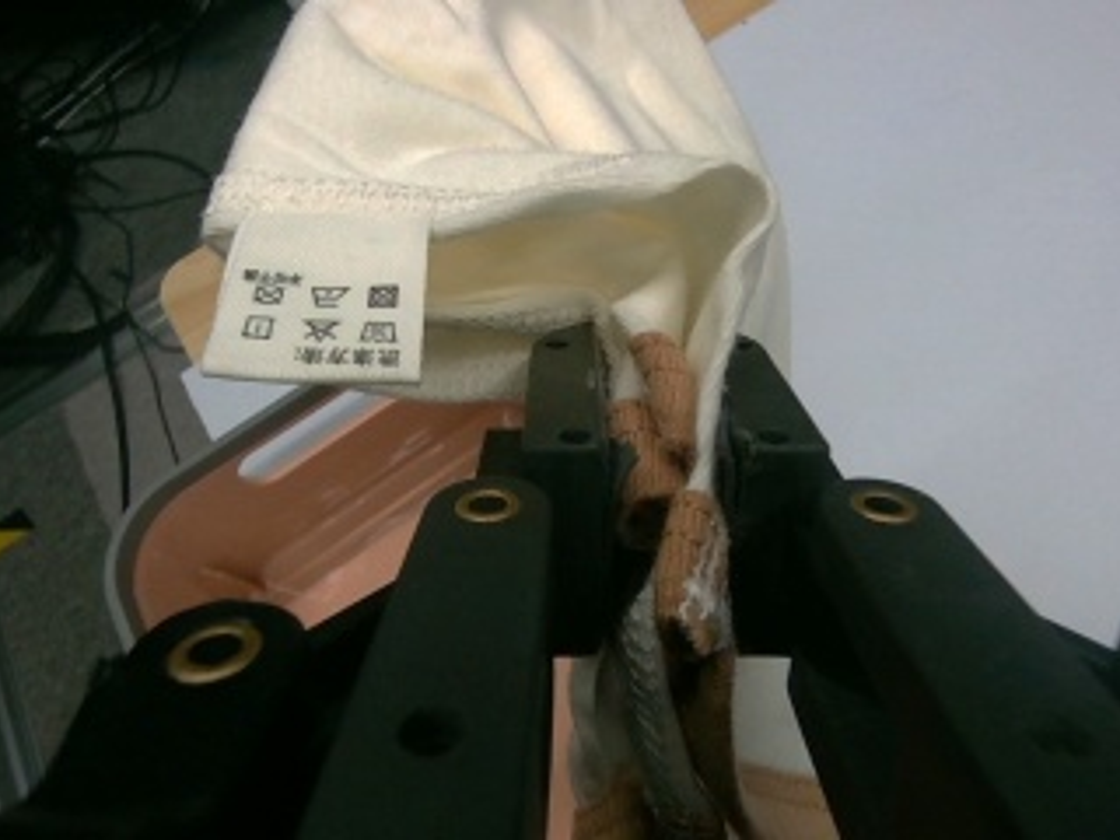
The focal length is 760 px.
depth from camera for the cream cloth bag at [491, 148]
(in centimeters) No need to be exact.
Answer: about 11 cm
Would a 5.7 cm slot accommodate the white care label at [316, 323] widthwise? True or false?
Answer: true
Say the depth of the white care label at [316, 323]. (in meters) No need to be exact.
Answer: about 0.09 m
